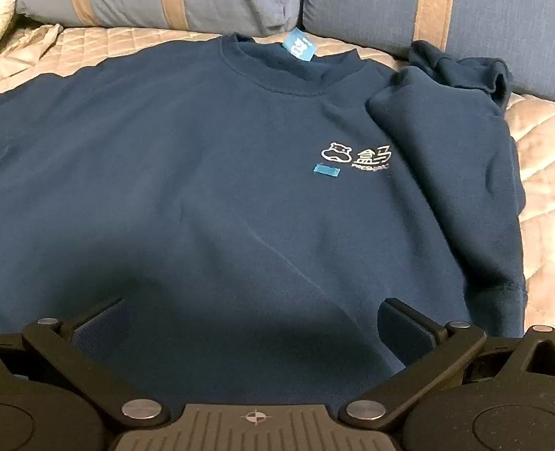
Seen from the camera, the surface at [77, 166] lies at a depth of 30.2 cm.
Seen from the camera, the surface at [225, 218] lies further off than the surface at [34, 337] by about 18.3 cm.
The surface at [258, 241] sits 23.9 cm from the camera.
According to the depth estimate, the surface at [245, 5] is 48.4 cm from the camera.
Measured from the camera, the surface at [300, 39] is 42.5 cm away.
